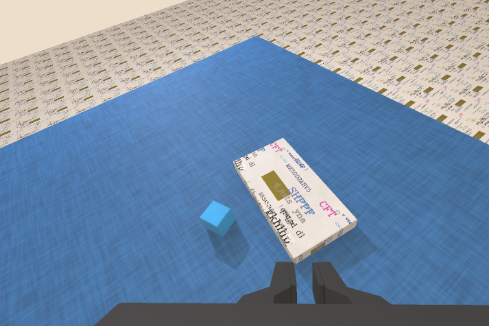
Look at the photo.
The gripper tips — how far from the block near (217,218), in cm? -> 24.1cm.
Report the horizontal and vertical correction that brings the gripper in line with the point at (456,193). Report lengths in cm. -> Right 24.0cm, then up 0.2cm.
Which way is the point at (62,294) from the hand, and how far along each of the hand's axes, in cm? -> Left 29.5cm, then down 12.5cm, then forward 19.9cm.
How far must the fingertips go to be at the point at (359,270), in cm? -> 22.5cm.
